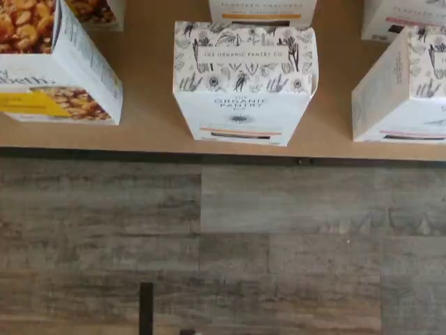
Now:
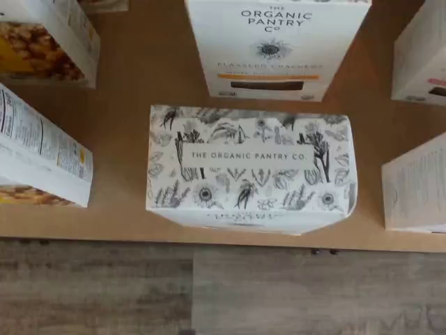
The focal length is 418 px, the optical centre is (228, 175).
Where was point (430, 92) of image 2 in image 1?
[389, 30]
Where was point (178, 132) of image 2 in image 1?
[195, 39]
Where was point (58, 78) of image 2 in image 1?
[95, 21]
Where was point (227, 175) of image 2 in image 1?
[228, 68]
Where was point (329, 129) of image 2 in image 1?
[299, 34]
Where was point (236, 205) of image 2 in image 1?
[235, 89]
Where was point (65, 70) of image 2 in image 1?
[101, 13]
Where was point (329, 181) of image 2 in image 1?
[298, 71]
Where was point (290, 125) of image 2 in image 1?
[272, 32]
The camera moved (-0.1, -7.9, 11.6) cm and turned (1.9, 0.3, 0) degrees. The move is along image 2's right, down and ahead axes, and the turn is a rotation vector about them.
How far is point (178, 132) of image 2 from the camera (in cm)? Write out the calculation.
Match in image 1: (195, 39)
Lens distortion: small
Corrected for the turn = (195, 39) rotated by (-1.9, -0.3, 0) degrees = (193, 54)
Shift in y = 54 - 132 = -78 px
Pixels from centre = 54 - 175 = -121 px
Depth = (focal length * move down - pixels from centre * move ahead) / shift = (418 * (-7.9) - (-121) * 11.6) / (-78) = (-3302.2 - (-1403.6)) / (-78) = -1898.6 / (-78) = 24.3 cm
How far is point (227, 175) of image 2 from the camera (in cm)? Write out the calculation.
Match in image 1: (228, 68)
Lens distortion: small
Corrected for the turn = (228, 68) rotated by (-1.9, -0.3, 0) degrees = (226, 83)
Shift in y = 83 - 175 = -92 px
Pixels from centre = 83 - 175 = -92 px
Depth = (focal length * move down - pixels from centre * move ahead) / shift = (418 * (-7.9) - (-92) * 11.6) / (-92) = (-3302.2 - (-1067.2)) / (-92) = -2235 / (-92) = 24.3 cm
